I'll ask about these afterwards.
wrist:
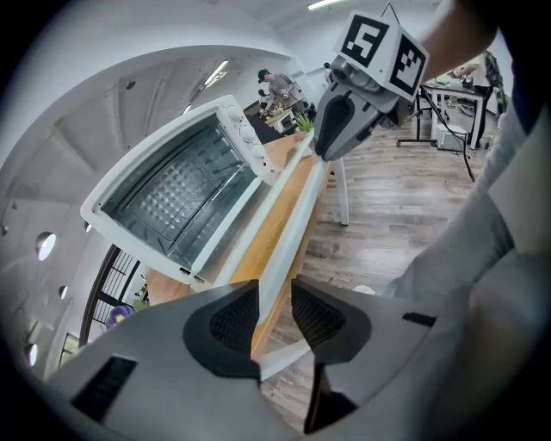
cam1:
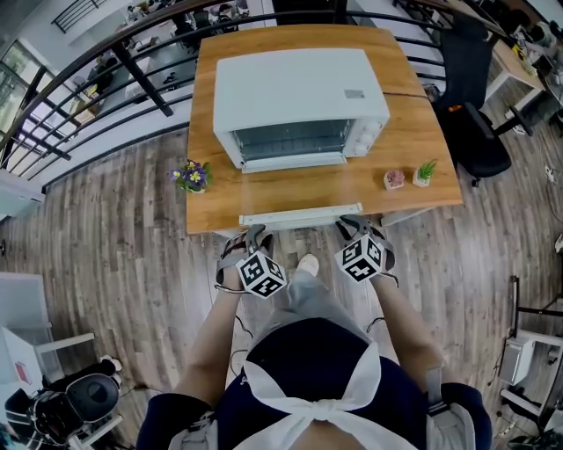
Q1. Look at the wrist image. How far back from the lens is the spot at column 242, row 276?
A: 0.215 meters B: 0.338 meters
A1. A: 0.215 meters

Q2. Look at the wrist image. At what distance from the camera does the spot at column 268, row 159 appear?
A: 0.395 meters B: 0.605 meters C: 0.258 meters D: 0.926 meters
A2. A: 0.395 meters

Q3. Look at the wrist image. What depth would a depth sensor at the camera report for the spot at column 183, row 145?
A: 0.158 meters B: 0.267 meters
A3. B: 0.267 meters

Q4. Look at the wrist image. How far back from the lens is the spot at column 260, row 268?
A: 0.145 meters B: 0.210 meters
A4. B: 0.210 meters

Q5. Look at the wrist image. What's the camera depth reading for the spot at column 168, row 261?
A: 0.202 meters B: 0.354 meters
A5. A: 0.202 meters

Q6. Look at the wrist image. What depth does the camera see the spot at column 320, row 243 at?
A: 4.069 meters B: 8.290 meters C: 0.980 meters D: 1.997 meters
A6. C: 0.980 meters

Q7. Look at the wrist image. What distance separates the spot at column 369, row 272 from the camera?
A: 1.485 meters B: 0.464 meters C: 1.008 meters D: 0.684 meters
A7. D: 0.684 meters

